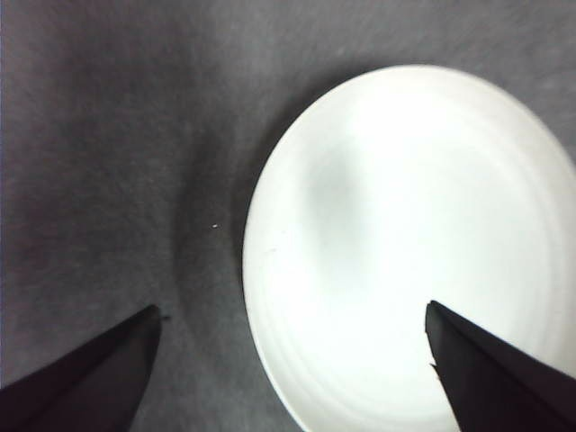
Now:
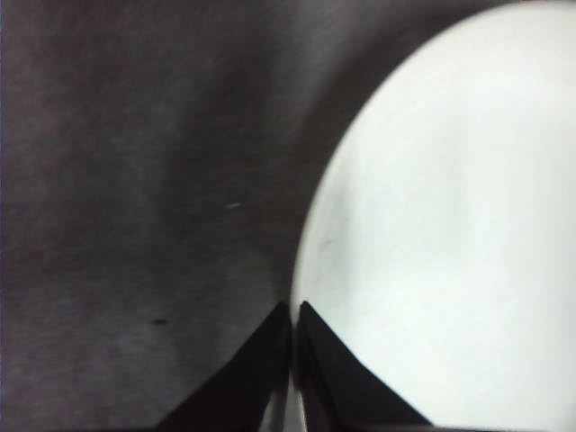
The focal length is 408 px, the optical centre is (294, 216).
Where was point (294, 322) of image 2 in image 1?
on the gripper
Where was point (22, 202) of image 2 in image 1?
[59, 235]
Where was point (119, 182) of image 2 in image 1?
[128, 215]
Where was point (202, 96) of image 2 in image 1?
[185, 149]
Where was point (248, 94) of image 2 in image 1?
[218, 145]
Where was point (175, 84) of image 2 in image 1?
[164, 142]
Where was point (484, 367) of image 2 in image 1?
hidden
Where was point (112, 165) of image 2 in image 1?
[122, 203]
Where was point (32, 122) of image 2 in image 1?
[64, 178]
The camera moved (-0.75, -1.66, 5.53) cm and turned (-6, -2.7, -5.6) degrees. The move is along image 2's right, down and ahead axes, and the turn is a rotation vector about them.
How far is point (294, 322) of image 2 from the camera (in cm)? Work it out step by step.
In image 1: it moves with the camera, so can't triangulate
Estimated depth ~ 12.2 cm
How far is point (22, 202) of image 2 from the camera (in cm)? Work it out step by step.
In image 1: (59, 235)
Lens distortion: small
Without the rotation = (59, 235) rotated by (6, 2.7, 5.6) degrees = (85, 171)
Parallax in x = 85 - 22 = 63 px
Pixels from centre = 85 - 294 = -209 px
Depth = (focal length * move right - pixels from centre * move ahead) / parallax = (408 * (-0.75) - (-209) * 5.53) / 63 = (-306 - (-1155.77)) / 63 = 849.77 / 63 = 13.5 cm
